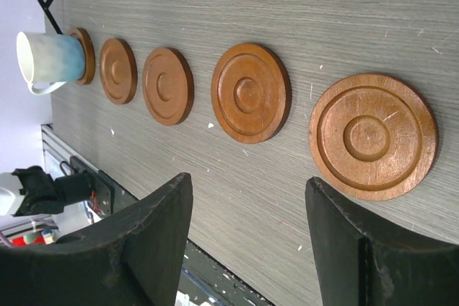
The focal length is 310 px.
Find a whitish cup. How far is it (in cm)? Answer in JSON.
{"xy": [50, 60], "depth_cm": 54.0}
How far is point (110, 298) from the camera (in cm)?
6.7
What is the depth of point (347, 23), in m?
0.27
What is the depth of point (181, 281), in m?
0.51
